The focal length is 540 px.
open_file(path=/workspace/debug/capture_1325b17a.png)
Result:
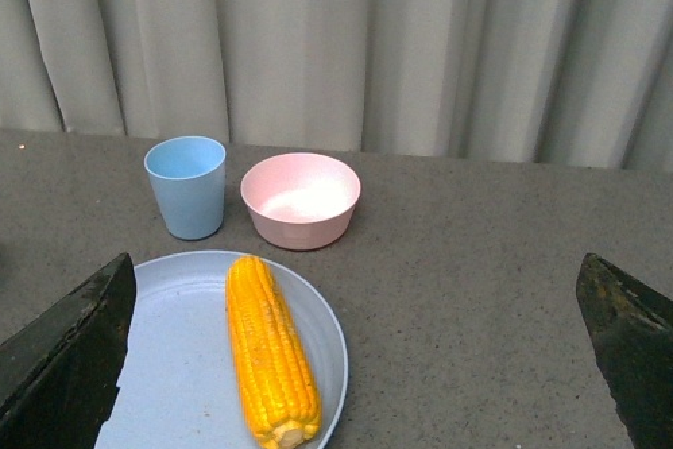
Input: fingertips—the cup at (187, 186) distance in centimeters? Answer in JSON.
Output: {"value_cm": 40.5}
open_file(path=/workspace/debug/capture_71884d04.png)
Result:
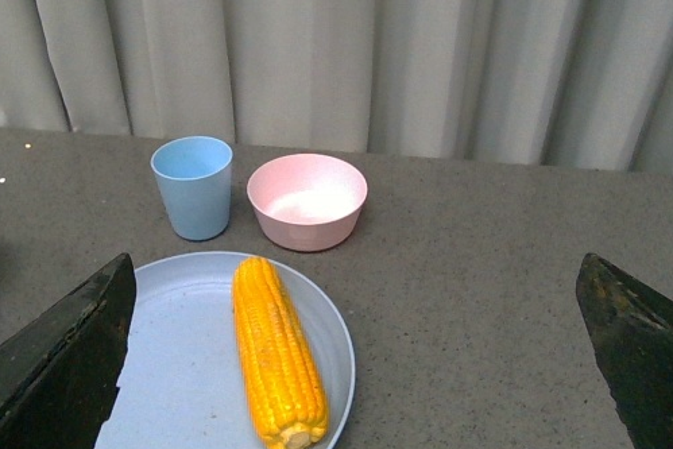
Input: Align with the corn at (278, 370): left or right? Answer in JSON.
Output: {"value": "left"}
